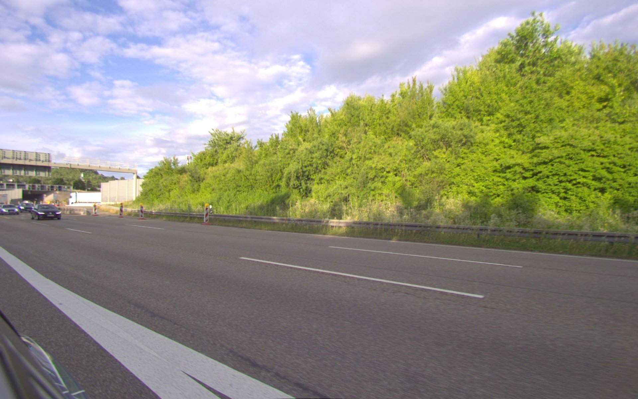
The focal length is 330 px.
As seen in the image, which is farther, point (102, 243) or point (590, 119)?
point (590, 119)

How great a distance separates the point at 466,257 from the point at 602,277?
3006 mm

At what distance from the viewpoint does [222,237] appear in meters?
14.7

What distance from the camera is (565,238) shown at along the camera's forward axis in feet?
36.9

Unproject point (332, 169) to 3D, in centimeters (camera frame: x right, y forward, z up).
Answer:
(148, 2649, 227)

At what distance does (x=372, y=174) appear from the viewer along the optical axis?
75.9 ft

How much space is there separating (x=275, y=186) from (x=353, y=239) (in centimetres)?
1542

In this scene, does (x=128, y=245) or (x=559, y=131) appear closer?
(x=128, y=245)

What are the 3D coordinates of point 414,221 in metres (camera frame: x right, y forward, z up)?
(4.62, 15.32, -1.06)

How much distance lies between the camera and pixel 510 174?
17.9 meters

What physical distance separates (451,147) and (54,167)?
57241 mm

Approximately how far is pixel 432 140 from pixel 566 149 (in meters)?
8.08

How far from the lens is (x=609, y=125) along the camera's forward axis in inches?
624

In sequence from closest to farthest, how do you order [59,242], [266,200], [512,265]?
1. [512,265]
2. [59,242]
3. [266,200]

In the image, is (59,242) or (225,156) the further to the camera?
(225,156)

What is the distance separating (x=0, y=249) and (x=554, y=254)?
17.7m

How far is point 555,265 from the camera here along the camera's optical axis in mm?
8110

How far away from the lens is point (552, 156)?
1594 centimetres

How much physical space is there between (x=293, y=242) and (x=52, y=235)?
11772 millimetres

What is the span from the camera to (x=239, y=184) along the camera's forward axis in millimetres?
31770

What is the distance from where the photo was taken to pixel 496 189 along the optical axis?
18339mm

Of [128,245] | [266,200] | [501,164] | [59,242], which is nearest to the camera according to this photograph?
[128,245]

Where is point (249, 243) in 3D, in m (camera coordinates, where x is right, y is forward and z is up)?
(-2.40, 12.27, -1.62)
